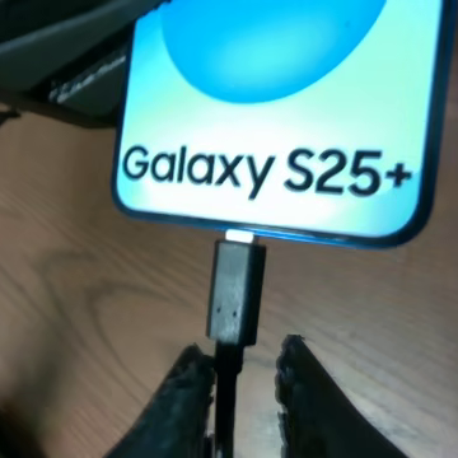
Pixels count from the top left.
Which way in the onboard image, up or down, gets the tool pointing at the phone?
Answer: Up.
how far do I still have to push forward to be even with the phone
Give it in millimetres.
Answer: 11 mm.
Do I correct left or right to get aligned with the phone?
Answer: Right.
